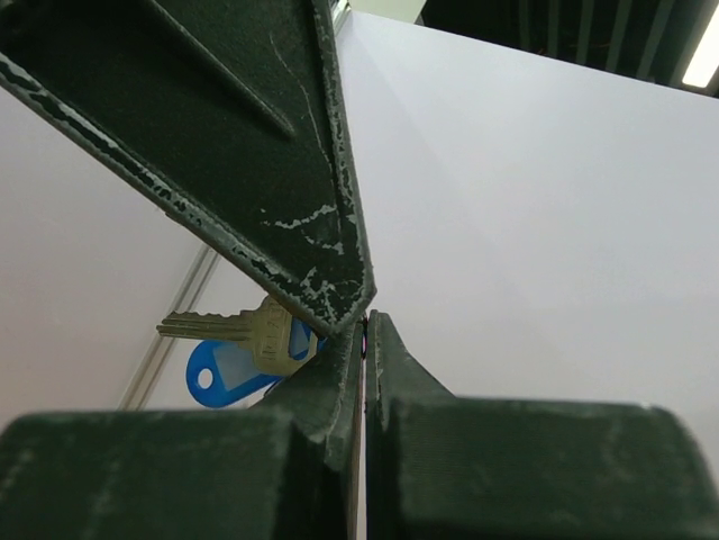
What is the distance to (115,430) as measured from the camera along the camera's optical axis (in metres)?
0.034

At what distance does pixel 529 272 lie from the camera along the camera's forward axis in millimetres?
716

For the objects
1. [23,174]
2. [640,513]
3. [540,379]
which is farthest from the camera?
[540,379]

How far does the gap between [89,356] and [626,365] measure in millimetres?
807

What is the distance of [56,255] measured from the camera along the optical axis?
665 mm

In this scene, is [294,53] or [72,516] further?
[294,53]

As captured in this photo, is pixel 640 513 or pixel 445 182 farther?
pixel 445 182

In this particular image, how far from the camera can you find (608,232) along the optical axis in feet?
2.269

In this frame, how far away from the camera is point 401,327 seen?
30.02 inches

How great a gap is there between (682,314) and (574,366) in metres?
0.155

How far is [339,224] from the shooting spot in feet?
0.294

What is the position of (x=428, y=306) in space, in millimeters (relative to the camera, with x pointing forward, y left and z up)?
(755, -108, -57)

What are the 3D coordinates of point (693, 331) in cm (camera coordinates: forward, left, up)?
(62.8, -44.2, -8.1)

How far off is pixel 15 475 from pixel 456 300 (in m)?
0.732

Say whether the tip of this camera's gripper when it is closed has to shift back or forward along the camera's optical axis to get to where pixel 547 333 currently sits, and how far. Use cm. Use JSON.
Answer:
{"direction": "forward", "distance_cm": 53.9}

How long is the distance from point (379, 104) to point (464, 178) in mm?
220

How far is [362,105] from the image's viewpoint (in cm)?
87.8

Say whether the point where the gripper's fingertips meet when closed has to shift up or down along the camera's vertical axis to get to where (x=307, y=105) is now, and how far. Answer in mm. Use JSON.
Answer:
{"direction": "up", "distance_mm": 48}

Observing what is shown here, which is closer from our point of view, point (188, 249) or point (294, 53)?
point (294, 53)

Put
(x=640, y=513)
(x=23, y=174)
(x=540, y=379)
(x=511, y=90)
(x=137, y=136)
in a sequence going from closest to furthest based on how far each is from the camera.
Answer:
(x=640, y=513) → (x=137, y=136) → (x=23, y=174) → (x=540, y=379) → (x=511, y=90)

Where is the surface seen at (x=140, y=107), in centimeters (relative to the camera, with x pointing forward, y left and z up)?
(8.2, 3.7, 2.8)

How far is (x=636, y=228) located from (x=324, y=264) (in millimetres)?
717

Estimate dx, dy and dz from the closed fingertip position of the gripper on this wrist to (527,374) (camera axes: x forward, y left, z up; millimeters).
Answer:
(536, -244, -131)

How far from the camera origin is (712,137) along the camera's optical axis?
2.210ft

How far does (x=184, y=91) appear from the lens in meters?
0.083

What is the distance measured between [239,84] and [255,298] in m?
0.795

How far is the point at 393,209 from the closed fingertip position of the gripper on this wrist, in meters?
0.676
